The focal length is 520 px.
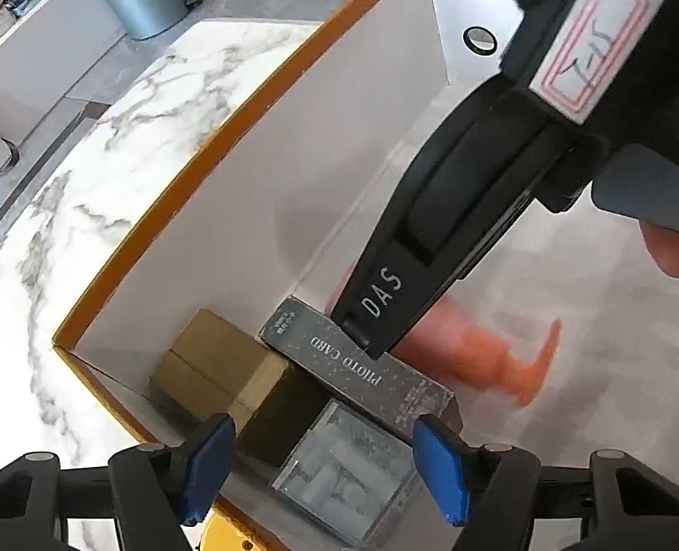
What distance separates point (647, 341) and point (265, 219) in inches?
8.00

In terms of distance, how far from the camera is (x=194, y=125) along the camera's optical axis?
0.416m

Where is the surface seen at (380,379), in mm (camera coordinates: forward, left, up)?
(195, -16, -40)

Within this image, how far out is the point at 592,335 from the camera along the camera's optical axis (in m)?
0.236

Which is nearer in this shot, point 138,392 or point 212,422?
point 212,422

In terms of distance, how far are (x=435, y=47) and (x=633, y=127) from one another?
0.873 ft

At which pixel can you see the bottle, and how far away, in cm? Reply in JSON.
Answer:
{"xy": [466, 341], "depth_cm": 21.9}

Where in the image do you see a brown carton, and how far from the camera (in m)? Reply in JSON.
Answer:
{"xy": [218, 368], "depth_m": 0.215}

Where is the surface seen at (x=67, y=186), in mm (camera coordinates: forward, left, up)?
(435, 256, 88)

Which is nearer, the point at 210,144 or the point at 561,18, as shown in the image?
the point at 561,18

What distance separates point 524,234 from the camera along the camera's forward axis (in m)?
0.275

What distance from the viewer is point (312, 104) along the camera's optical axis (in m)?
0.248

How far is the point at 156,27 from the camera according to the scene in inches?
56.48

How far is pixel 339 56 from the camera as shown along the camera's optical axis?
0.250 metres

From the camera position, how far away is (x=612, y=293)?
0.243 meters

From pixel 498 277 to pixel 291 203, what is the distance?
116mm

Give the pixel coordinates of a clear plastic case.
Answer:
[342, 479]

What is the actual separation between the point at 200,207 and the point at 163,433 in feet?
0.313

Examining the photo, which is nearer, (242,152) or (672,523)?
(672,523)

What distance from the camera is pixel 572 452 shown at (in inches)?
8.27
